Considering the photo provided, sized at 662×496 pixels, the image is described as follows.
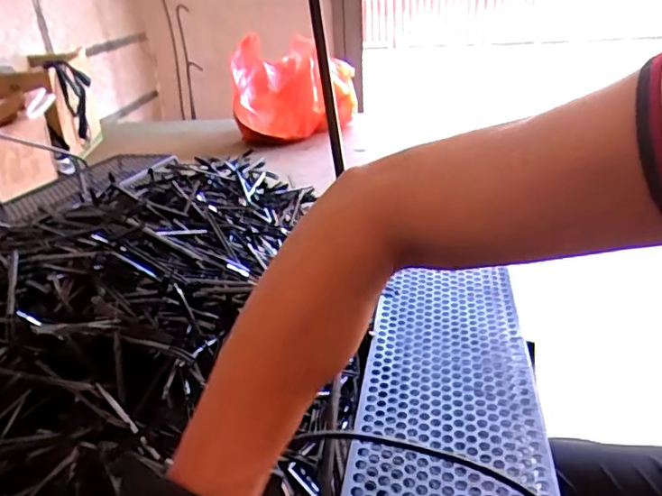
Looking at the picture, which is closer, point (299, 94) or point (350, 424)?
point (350, 424)

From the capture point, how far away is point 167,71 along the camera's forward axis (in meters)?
1.904

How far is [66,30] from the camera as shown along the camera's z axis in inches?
59.03

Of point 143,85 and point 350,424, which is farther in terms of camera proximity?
point 143,85

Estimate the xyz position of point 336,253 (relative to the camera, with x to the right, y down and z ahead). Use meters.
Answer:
(0.003, 0.003, 0.294)

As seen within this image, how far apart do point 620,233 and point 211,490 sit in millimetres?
236

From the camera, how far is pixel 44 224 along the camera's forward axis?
56.8 centimetres

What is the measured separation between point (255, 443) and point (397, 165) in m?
0.163

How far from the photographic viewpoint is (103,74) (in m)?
1.635

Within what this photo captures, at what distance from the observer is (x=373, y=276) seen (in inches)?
12.00

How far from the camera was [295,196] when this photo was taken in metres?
0.783

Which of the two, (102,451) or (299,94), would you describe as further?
(299,94)

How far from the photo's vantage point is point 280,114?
1.357 metres

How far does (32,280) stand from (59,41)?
1216 millimetres

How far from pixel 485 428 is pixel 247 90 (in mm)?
1070

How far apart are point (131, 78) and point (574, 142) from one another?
1.759 meters

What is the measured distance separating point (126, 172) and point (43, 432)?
737 mm

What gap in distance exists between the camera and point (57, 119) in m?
1.208

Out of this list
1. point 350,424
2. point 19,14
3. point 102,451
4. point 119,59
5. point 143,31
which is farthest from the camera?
point 143,31

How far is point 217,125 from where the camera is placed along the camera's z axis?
1.494 m

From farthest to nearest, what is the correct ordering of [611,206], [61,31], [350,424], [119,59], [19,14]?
[119,59]
[61,31]
[19,14]
[350,424]
[611,206]

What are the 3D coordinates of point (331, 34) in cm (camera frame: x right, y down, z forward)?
(0.1, -56.5, 149.3)

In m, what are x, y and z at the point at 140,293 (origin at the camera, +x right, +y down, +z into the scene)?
(-0.158, 0.038, 0.467)
